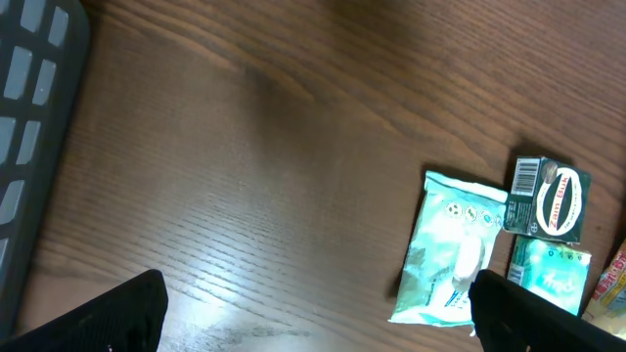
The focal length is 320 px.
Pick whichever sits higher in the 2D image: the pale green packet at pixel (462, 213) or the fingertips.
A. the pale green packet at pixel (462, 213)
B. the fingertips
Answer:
A. the pale green packet at pixel (462, 213)
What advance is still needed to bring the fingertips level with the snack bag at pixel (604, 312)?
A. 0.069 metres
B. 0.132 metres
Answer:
B. 0.132 metres
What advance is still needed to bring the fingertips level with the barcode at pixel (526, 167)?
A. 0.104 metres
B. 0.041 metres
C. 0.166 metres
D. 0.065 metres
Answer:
C. 0.166 metres
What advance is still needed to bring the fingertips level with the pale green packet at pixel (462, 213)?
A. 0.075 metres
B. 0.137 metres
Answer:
B. 0.137 metres
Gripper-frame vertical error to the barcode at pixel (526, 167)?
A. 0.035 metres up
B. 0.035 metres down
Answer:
B. 0.035 metres down
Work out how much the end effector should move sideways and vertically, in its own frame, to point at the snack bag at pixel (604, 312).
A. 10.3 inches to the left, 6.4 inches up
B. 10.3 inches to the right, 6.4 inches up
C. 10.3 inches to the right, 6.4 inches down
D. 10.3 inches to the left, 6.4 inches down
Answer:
C. 10.3 inches to the right, 6.4 inches down
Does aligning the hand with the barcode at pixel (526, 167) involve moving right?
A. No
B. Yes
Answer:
B. Yes
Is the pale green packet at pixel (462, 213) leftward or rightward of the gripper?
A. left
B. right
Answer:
B. right
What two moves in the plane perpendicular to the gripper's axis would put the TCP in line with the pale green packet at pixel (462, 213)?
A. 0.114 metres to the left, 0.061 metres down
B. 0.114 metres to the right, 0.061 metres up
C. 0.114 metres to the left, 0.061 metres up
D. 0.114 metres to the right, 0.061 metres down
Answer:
D. 0.114 metres to the right, 0.061 metres down
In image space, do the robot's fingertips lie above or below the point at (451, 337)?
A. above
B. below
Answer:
A. above
